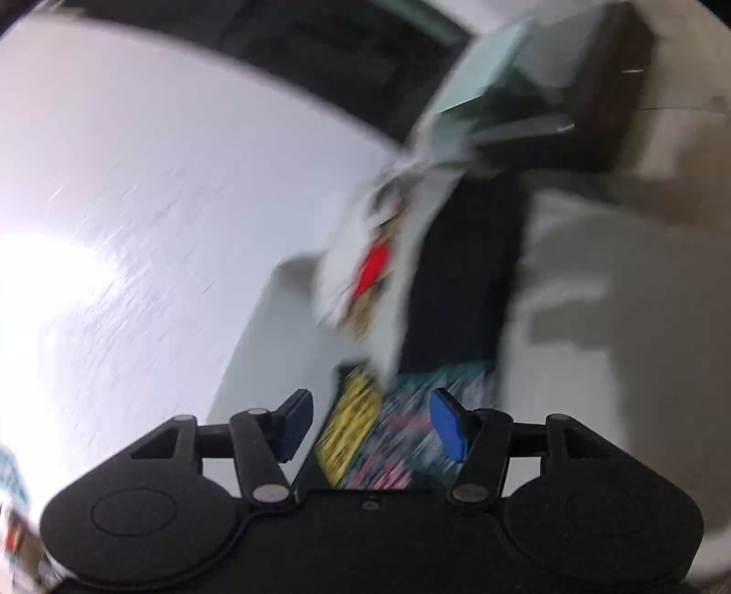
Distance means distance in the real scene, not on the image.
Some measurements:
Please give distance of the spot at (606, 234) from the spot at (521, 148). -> About 332 millimeters.
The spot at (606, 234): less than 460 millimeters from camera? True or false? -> True
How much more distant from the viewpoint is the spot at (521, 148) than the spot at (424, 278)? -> My estimate is 122 millimeters.
